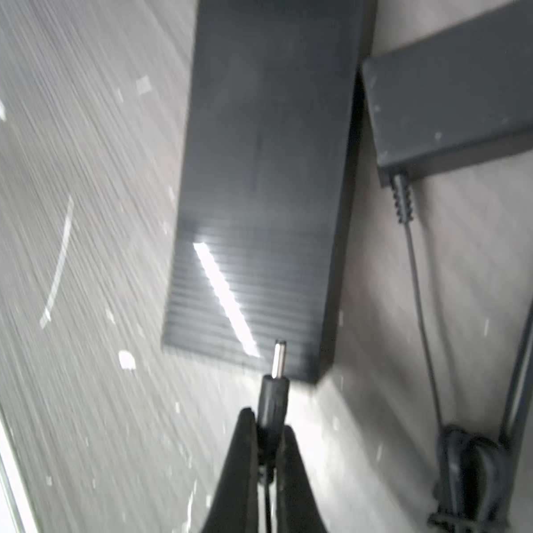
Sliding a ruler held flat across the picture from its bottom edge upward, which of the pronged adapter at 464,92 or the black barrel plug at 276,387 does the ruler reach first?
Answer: The black barrel plug.
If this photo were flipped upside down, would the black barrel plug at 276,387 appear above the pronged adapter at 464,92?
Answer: Yes.
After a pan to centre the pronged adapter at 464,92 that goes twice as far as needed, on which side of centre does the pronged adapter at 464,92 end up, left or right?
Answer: Left.
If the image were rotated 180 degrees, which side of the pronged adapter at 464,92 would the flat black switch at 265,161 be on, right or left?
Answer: Right.
